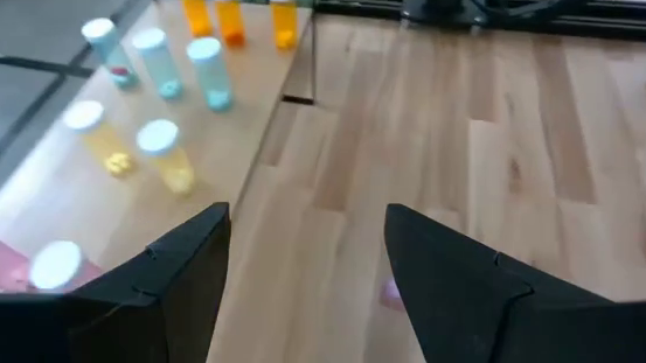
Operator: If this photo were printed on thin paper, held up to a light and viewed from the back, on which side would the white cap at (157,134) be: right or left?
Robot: right
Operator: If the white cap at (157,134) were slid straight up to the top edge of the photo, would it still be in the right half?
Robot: no
